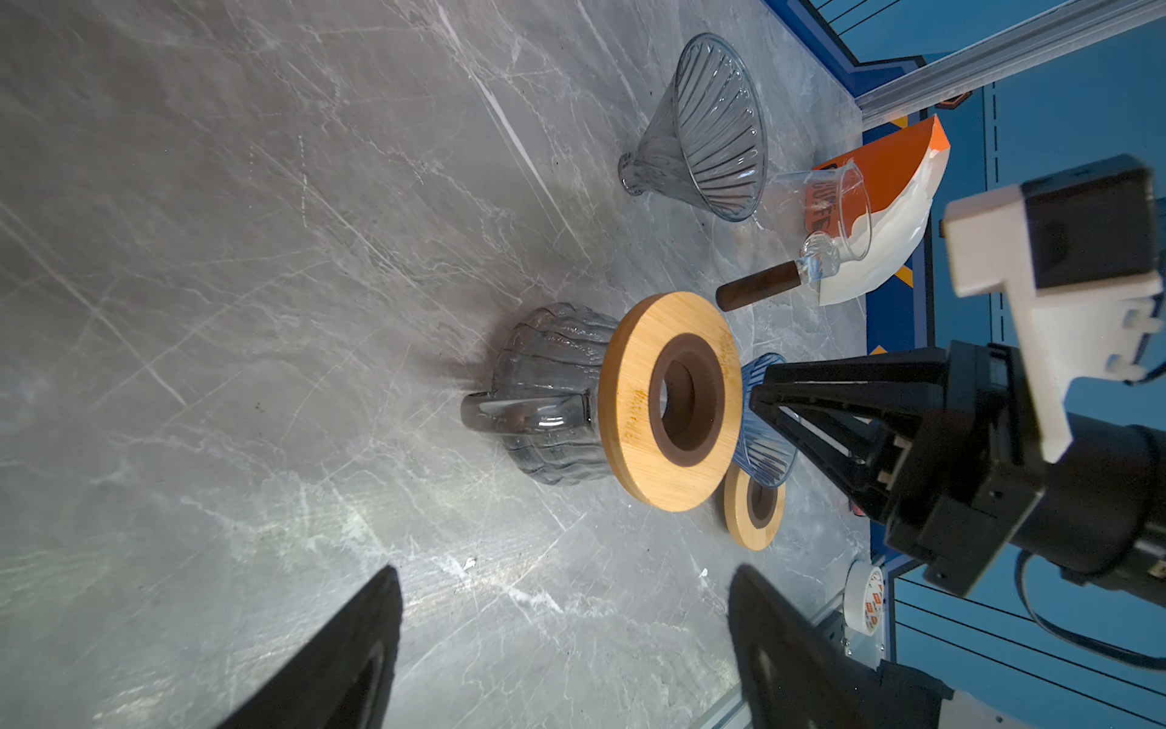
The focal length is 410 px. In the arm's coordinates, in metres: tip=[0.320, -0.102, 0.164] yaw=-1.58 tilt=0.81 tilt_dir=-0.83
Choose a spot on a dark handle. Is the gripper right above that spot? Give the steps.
Dark handle: at (763, 287)
Spot straight below the gripper: (387, 473)
Gap right in the picture ≈ 0.272 m
Gap up in the picture ≈ 0.116 m
Picture right, in the arm's axes = (cos(yaw), sin(yaw)) = (cos(-1.58), sin(-1.58)) = (-0.009, -1.000)
Picture up, in the arm's axes = (-sin(yaw), cos(yaw)) = (1.000, -0.009)
Move = gap right × picture right + gap up × picture up = 0.272 × (-0.009, -1.000) + 0.116 × (1.000, -0.009) = (0.114, -0.273) m
New position = tip + move = (0.320, -0.102) + (0.114, -0.273) = (0.434, -0.375) m
Distance to move = √(0.114² + (-0.273)²) = 0.296 m
Lined up (within 0.02 m)? 0.296 ≥ 0.02, so no
